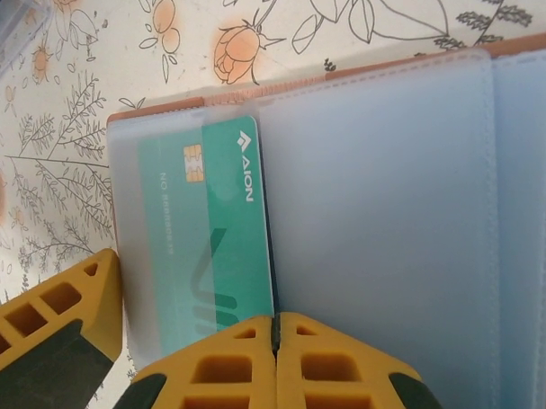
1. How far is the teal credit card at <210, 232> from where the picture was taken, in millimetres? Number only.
104
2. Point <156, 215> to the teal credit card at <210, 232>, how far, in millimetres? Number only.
26
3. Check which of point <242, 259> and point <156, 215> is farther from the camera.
point <156, 215>
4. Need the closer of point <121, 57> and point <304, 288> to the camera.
point <304, 288>
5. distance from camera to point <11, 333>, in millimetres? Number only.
105
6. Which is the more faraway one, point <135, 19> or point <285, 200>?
point <135, 19>
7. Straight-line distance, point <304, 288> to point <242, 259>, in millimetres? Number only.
19
